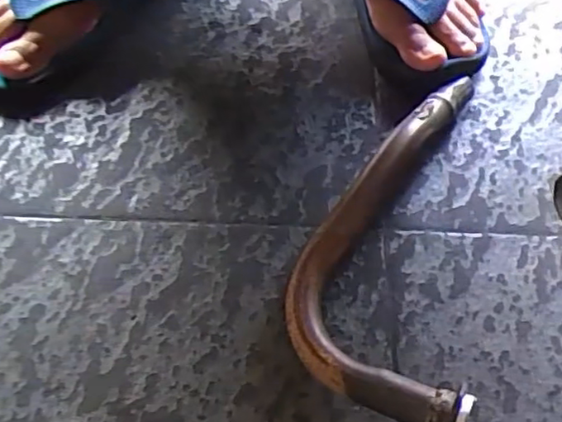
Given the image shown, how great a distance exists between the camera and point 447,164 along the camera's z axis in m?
0.490

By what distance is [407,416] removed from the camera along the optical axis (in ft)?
1.171

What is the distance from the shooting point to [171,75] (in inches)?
20.84

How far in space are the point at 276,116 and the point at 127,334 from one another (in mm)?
203

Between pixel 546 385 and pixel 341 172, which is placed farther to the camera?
pixel 341 172

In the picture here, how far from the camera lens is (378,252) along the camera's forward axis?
45.0cm

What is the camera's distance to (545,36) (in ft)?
1.857

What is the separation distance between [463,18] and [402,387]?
32.2cm

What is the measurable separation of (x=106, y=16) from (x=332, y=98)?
19.6 cm

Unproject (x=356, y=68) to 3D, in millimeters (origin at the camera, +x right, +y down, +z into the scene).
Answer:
(65, -121, 540)

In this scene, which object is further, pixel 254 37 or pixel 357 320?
pixel 254 37

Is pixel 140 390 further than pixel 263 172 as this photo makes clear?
No

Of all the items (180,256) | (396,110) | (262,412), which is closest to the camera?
(262,412)

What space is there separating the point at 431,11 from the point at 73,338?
370 millimetres

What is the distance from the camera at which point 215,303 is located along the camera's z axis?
1.401 ft

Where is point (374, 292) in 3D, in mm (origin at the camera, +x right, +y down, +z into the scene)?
(65, 57, 434)

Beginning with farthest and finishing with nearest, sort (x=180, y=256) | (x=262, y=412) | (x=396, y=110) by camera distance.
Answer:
(x=396, y=110), (x=180, y=256), (x=262, y=412)

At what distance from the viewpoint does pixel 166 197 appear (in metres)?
0.469

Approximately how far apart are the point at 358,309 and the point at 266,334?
65mm

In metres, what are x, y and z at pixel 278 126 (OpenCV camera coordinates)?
(-0.001, -0.066, 0.501)

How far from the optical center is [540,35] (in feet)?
1.858

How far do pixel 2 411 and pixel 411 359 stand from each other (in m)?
0.255

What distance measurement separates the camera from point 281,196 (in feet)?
1.547
